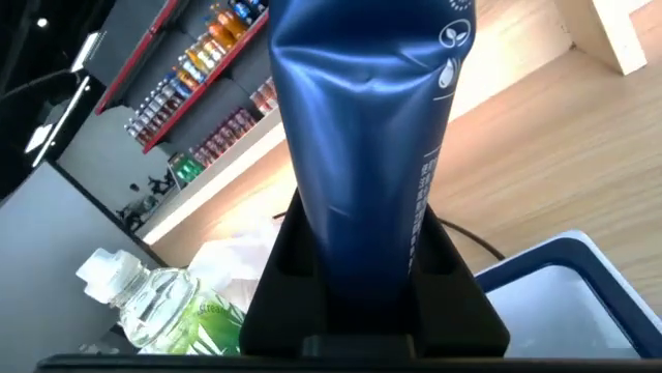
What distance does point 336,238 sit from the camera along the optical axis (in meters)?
0.069

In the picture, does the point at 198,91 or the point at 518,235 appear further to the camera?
the point at 198,91

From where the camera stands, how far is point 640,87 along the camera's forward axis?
11.70 inches

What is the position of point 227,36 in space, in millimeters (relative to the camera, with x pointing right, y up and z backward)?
(-546, 785, -1786)

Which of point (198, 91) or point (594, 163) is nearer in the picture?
point (594, 163)

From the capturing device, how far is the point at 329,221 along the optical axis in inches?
2.63

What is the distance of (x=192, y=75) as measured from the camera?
187.7cm

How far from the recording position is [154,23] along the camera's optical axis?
1.750 metres

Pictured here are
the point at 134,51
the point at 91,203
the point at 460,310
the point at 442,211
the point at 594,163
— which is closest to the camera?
the point at 460,310

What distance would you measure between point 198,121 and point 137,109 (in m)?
0.383

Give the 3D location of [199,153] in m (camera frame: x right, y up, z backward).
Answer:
(-0.783, 0.189, -2.022)

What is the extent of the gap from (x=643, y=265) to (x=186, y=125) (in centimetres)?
217.8

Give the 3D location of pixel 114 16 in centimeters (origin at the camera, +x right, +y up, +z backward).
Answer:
(-121.0, 94.8, -188.4)

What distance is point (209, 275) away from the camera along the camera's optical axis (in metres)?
0.419

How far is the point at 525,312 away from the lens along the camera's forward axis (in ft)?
0.600

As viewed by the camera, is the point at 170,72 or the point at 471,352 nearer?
the point at 471,352

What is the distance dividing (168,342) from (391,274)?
10.98 inches

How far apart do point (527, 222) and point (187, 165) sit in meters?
2.049

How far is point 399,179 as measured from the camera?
5.9cm

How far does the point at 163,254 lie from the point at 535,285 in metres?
0.653

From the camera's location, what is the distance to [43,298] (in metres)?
0.641

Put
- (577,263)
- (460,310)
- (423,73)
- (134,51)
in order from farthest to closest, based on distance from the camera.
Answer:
(134,51) > (577,263) > (460,310) > (423,73)

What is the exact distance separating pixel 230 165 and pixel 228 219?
0.239m
